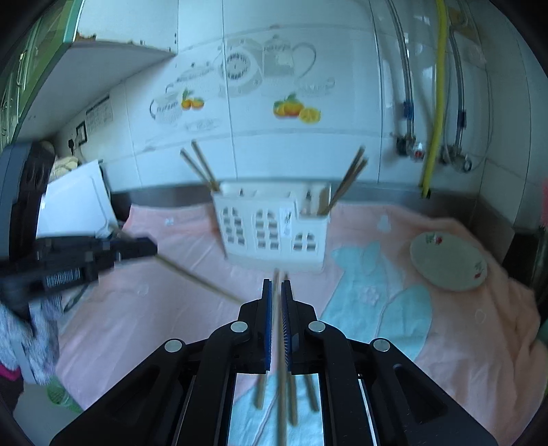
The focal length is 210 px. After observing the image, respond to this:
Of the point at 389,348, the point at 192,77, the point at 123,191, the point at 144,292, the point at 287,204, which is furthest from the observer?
the point at 123,191

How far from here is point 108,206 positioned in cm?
50.5

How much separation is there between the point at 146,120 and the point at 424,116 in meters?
0.685

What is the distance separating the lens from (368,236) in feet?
1.437

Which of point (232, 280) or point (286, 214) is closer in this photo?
point (286, 214)

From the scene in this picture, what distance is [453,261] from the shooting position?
31.3cm

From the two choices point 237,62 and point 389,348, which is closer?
point 389,348

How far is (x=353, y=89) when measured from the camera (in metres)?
0.330

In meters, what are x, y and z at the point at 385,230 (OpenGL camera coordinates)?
(0.257, 0.008, -0.434)

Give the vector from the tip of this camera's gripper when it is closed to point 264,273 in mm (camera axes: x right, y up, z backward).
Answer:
(-17, -35, -244)

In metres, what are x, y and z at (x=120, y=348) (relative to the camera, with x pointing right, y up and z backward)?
(-0.239, -0.178, -0.226)

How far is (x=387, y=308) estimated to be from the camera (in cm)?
27.6

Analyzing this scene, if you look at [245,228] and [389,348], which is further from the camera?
[245,228]

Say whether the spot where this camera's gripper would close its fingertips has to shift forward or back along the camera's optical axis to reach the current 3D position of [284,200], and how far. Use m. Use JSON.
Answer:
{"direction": "forward", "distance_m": 0.173}

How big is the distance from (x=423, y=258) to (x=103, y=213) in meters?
0.840

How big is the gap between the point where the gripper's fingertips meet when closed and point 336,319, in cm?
19.2

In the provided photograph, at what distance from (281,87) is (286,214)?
275 mm

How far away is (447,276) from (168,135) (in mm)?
703

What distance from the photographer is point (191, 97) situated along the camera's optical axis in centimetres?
39.3

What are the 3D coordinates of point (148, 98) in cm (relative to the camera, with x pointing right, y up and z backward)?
(-33.2, 35.8, -39.9)

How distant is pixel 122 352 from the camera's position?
221 mm

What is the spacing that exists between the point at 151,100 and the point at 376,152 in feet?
1.867

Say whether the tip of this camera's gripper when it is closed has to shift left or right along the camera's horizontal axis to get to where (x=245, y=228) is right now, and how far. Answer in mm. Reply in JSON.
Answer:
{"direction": "left", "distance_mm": 48}

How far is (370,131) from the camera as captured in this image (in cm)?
37.0

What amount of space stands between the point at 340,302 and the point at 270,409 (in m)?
0.189

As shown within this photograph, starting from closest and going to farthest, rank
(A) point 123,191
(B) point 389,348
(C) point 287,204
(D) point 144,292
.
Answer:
(B) point 389,348 < (C) point 287,204 < (D) point 144,292 < (A) point 123,191

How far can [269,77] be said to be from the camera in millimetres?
349
